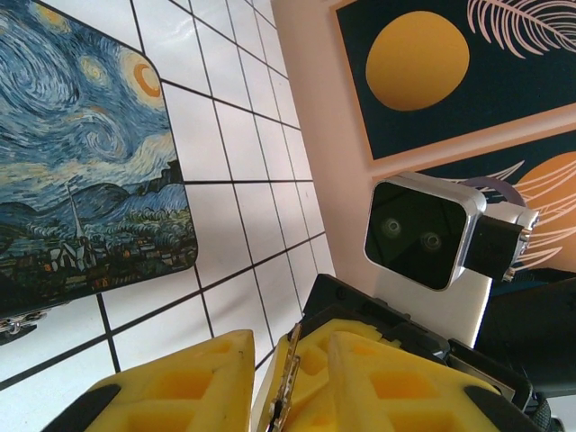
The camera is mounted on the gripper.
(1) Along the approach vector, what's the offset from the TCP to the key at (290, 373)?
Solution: 14 millimetres
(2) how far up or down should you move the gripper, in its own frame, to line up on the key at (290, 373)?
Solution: down by 27 millimetres
